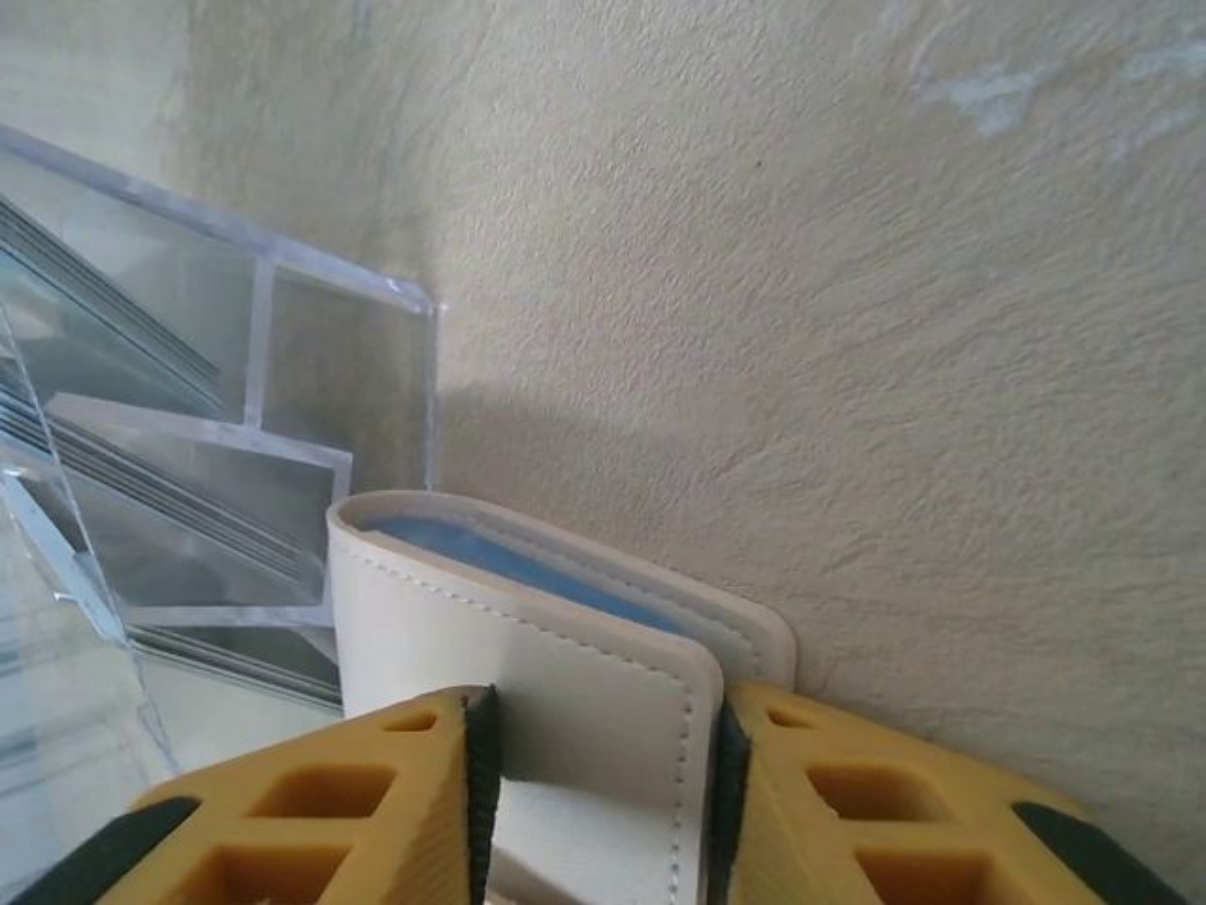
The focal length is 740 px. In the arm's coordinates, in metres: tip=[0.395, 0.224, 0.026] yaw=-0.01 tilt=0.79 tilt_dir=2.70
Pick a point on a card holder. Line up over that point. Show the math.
Card holder: at (547, 623)
Where the gripper would land: (604, 715)
Offset right in the picture ≈ -0.001 m
Offset up in the picture ≈ 0.014 m
Picture right, in the arm's axes = (cos(yaw), sin(yaw)) = (cos(-0.01), sin(-0.01)) = (1.000, -0.010)
Picture up, in the arm's axes = (-sin(yaw), cos(yaw)) = (0.010, 1.000)
Move = offset right * picture right + offset up * picture up = -0.001 * (1.000, -0.010) + 0.014 * (0.010, 1.000) = (-0.001, 0.014) m
New position = tip + move = (0.395, 0.224) + (-0.001, 0.014) = (0.394, 0.238) m
Length of the move = sqrt((-0.001)^2 + 0.014^2) = 0.014 m
Already lined up (within 0.02 m)? 0.014 < 0.02, so yes
